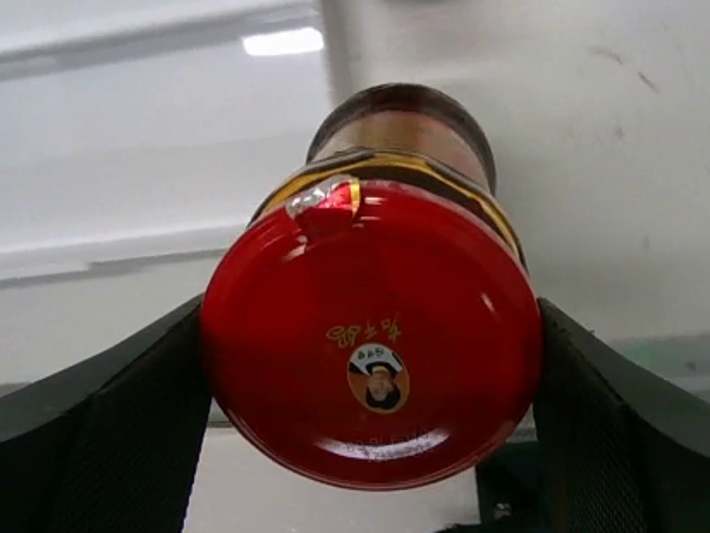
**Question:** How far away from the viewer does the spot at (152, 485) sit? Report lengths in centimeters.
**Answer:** Estimated at 11.3 centimeters.

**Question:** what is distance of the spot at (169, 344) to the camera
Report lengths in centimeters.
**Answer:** Its depth is about 12.1 centimeters.

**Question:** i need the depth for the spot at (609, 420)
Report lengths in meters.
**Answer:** The depth is 0.091 meters.

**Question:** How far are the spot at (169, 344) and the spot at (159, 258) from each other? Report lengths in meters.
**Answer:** Roughly 0.261 meters in a straight line.

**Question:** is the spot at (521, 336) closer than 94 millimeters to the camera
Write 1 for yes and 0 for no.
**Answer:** 0

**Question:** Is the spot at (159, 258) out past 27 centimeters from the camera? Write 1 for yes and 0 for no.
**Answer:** 1

